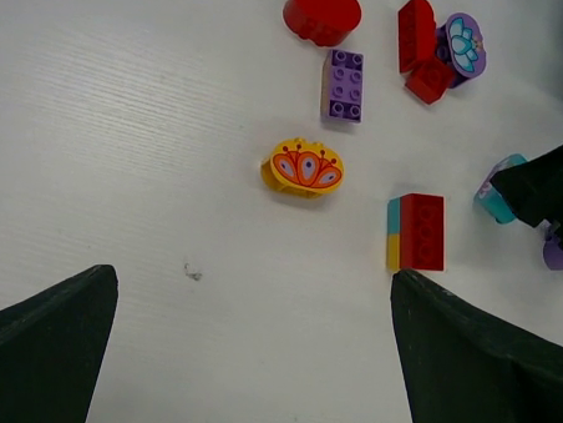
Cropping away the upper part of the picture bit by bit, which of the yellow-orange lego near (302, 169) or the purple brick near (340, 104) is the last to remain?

the yellow-orange lego

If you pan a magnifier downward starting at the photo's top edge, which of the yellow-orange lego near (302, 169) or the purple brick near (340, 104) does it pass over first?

the purple brick

